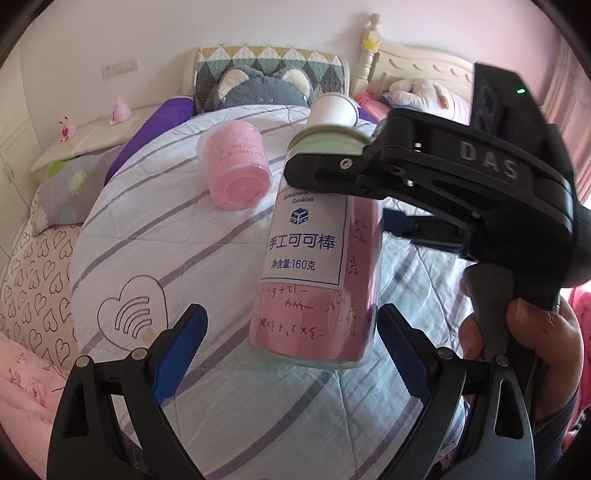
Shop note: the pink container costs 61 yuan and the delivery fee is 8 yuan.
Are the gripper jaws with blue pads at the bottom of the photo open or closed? The jaws with blue pads are open.
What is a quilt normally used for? A quilt is normally used to keep someone warm in bed.
please estimate depth for the surface at 392,238
Measure in m. A rough figure will do. Leave out the unit. 0.21
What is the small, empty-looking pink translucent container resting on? It is resting on the striped quilt.
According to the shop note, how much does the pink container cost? The pink container costs 61 yuan.
Need depth of the striped quilt at 155,236 from the camera. Measure in m. A rough figure will do. Leave out the unit. 0.17
